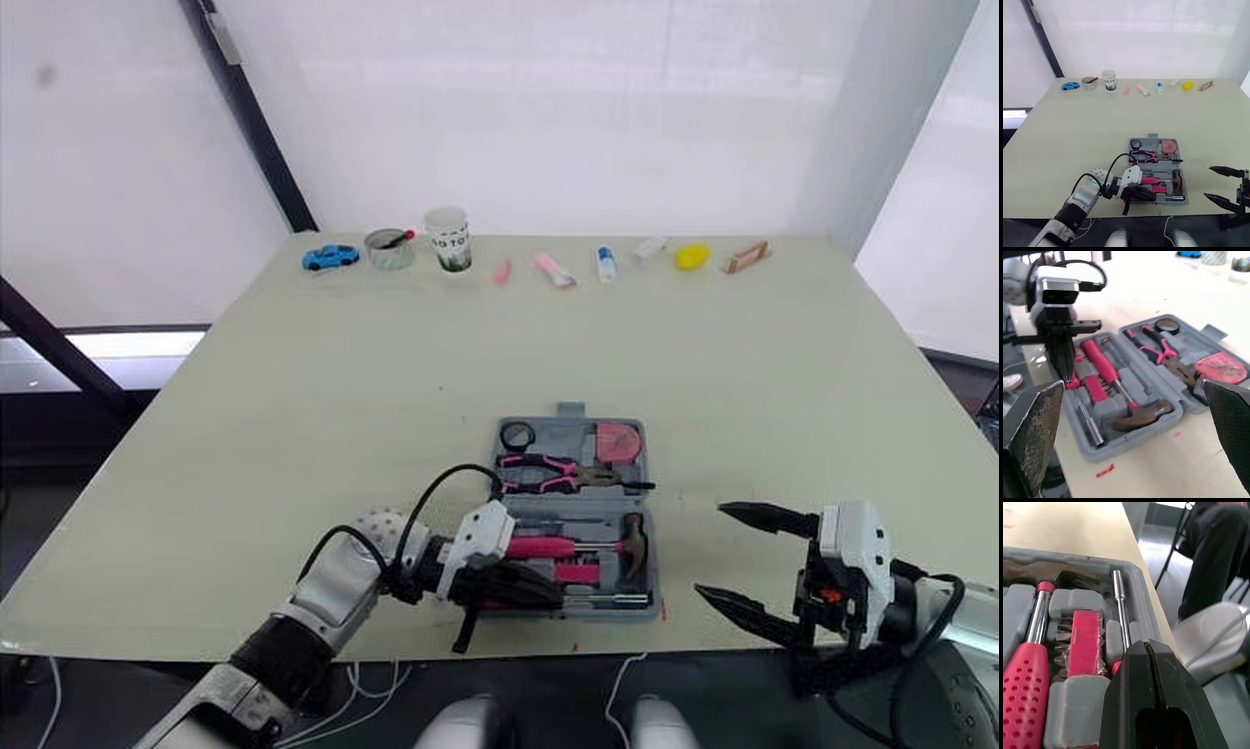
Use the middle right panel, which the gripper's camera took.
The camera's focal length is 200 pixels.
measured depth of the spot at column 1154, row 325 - 36.7cm
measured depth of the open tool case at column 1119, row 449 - 19.8cm
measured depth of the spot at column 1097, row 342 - 33.1cm
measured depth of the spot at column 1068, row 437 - 21.8cm
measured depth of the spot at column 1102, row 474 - 19.0cm
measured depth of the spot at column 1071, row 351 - 25.9cm
